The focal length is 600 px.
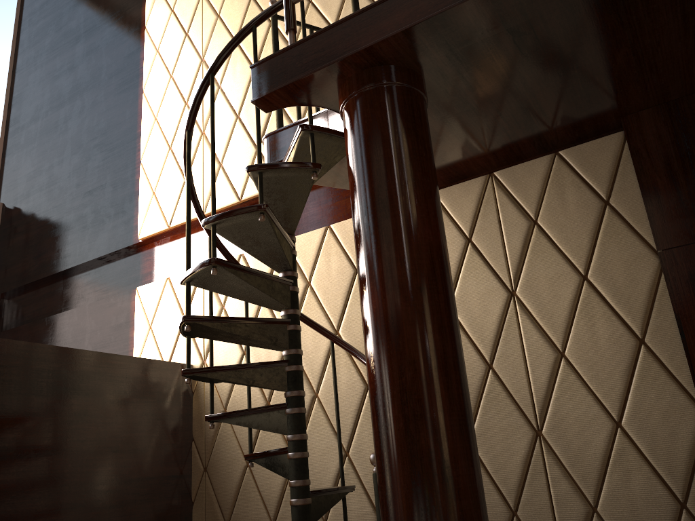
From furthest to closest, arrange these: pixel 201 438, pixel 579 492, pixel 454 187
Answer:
pixel 201 438
pixel 454 187
pixel 579 492

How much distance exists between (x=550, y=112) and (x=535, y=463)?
1.42 m

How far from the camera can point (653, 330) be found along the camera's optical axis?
7.53 feet

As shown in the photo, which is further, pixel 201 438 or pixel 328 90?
pixel 201 438

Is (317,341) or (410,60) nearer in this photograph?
(410,60)

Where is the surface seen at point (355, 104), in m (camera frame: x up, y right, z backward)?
(0.55, 0.03, -2.11)

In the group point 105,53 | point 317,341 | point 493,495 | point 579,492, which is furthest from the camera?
point 105,53

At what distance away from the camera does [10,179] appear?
5196 millimetres

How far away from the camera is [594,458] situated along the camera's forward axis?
229 centimetres

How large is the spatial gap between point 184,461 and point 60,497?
2.42 feet

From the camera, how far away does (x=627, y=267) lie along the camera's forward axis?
2396 millimetres

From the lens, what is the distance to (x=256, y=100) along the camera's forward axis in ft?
7.29

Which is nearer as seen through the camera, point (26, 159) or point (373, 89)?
point (373, 89)

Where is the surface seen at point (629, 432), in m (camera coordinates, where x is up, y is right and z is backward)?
(-0.64, 1.05, -2.25)

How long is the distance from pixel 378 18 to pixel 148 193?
2.57 metres

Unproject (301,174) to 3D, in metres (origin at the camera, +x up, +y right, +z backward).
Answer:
(0.33, -0.18, -2.31)

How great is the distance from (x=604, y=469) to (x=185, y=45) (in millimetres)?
3753

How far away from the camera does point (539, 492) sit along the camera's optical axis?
7.75 ft

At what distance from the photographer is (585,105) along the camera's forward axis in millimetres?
2445

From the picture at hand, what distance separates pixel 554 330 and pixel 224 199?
83.4 inches

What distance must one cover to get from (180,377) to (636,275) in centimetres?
240

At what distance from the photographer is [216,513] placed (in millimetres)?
3142

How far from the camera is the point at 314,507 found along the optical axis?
2309 millimetres
